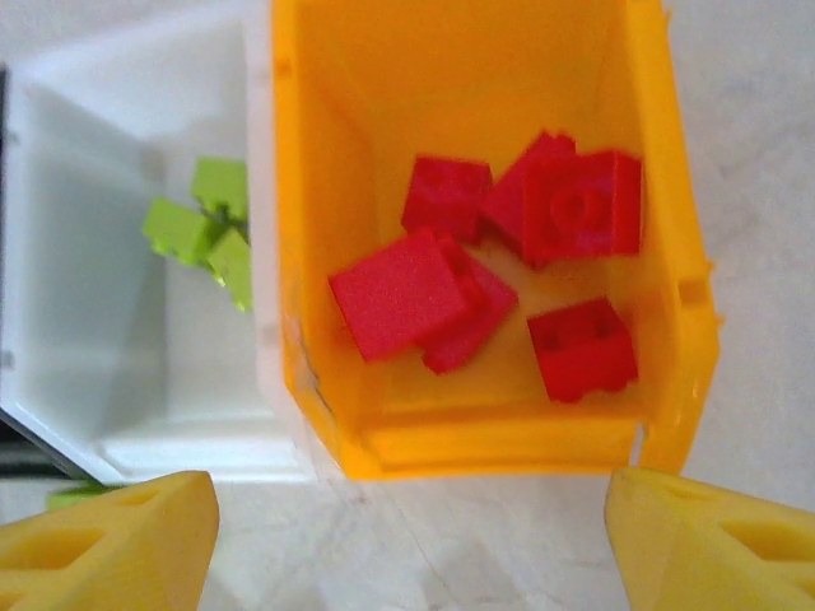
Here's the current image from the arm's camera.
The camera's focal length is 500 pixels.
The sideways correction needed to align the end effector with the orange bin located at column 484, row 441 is 3 cm right.
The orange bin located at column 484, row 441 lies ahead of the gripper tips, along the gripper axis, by 7 cm.
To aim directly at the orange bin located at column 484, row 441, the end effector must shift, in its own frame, down.
